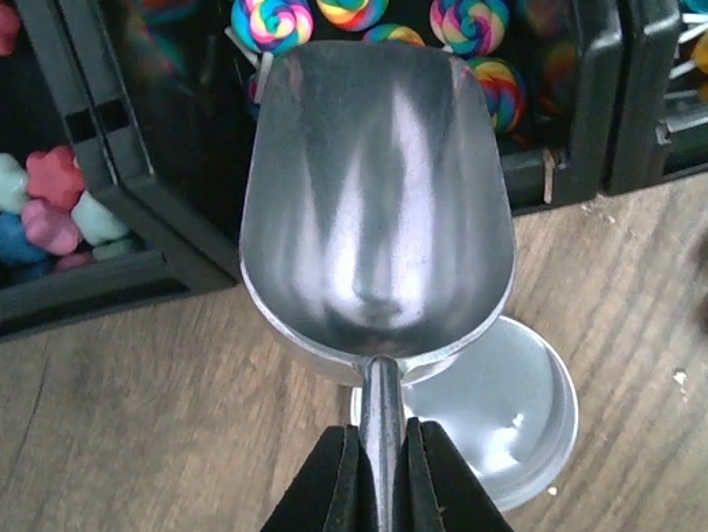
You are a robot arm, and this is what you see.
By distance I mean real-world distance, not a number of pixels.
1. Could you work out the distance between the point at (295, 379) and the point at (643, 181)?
Approximately 15.1 cm
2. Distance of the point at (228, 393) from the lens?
Approximately 23.4 cm
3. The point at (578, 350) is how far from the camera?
Approximately 20.3 cm
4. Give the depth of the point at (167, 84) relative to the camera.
Approximately 14.7 cm
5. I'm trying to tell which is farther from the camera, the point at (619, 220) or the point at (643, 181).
The point at (619, 220)
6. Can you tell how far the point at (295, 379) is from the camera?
Approximately 22.7 cm
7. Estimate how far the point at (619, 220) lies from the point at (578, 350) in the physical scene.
Approximately 5.2 cm
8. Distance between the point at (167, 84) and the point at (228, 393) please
Approximately 13.6 cm
